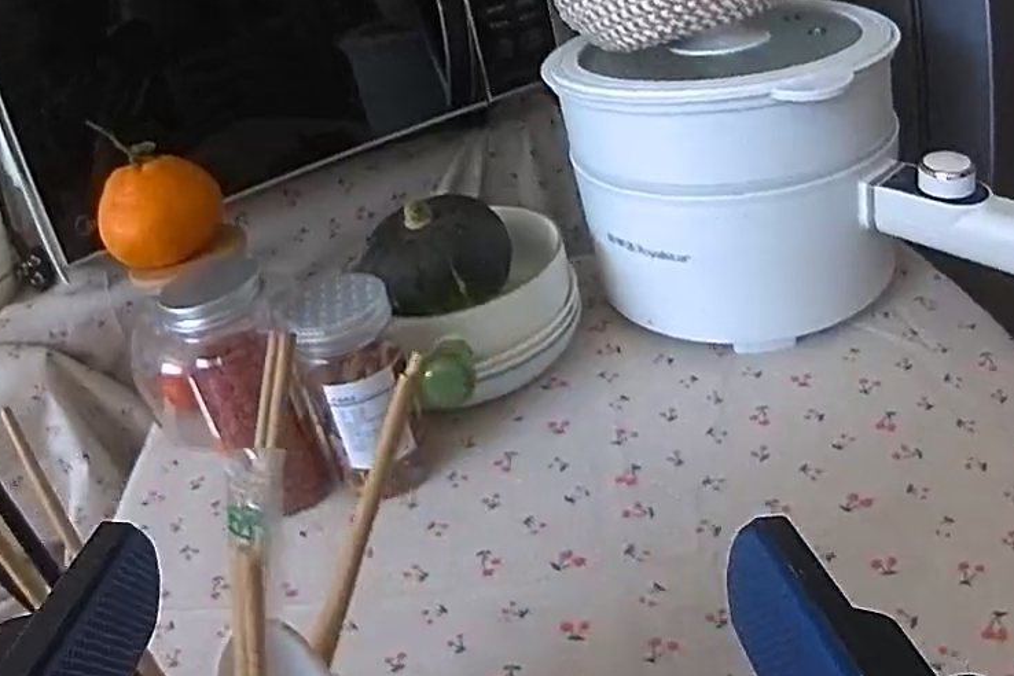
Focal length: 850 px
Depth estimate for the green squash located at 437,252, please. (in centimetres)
51.9cm
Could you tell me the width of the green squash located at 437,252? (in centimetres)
9.7cm
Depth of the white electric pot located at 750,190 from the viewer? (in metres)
0.445m
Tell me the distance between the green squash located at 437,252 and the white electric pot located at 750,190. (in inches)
7.5in
